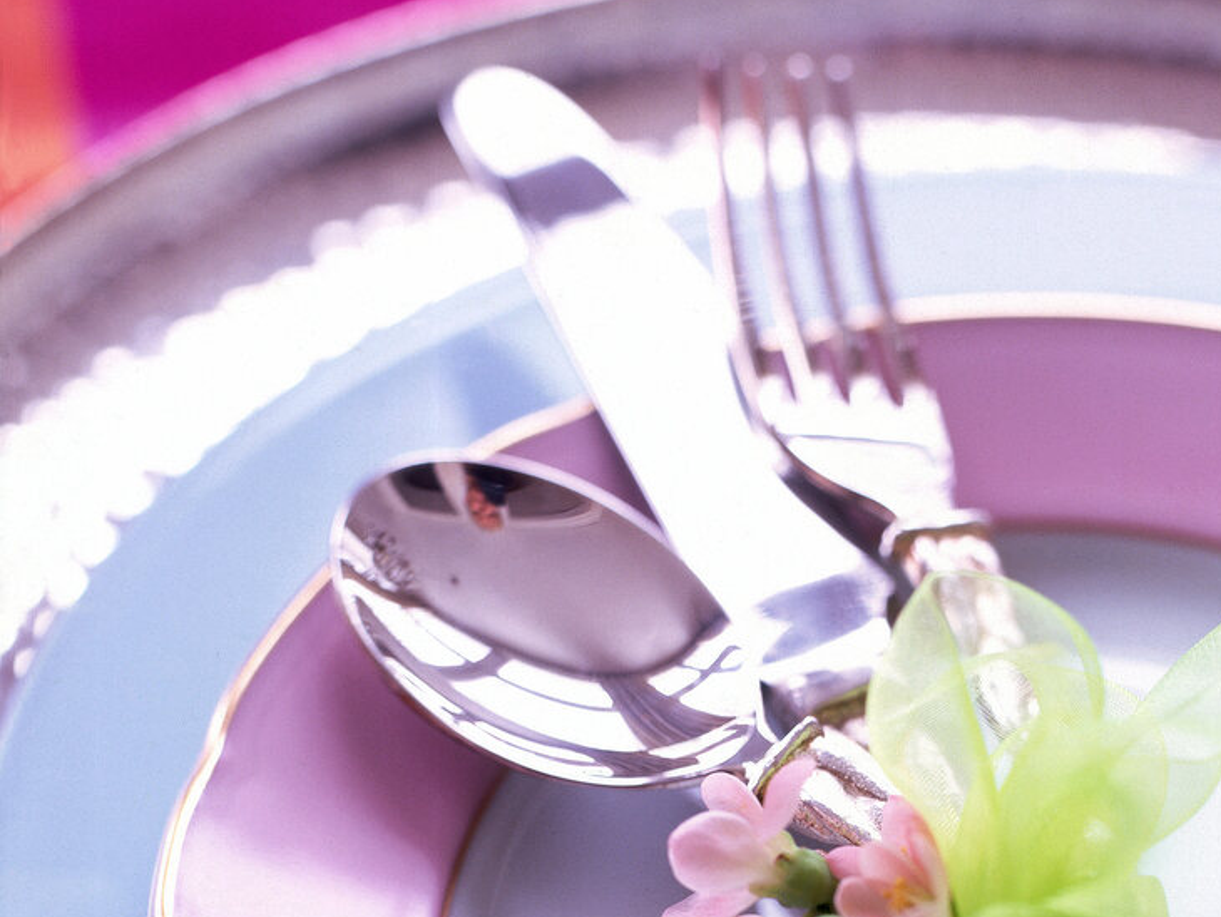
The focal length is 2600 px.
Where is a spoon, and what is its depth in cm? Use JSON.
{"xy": [572, 626], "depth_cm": 30.7}
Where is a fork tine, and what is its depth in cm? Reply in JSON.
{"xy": [867, 235], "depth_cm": 35.0}
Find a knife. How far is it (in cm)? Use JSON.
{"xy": [671, 392], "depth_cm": 33.0}
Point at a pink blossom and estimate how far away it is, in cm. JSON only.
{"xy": [733, 847], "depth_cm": 26.3}
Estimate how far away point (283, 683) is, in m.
0.29
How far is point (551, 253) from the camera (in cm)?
34.1
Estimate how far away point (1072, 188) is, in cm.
36.5
